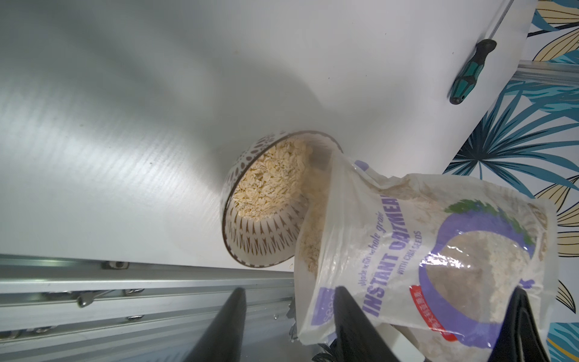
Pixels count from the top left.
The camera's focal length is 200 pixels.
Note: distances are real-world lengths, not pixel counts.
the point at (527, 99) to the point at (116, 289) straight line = 971 mm.
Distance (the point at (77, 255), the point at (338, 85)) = 248 mm.
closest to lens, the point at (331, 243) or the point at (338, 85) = The point at (331, 243).
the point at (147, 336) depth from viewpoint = 205 mm.
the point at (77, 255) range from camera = 138 mm.
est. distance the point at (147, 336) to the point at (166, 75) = 234 mm.
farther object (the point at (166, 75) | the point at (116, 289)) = The point at (116, 289).
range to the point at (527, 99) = 579 mm.
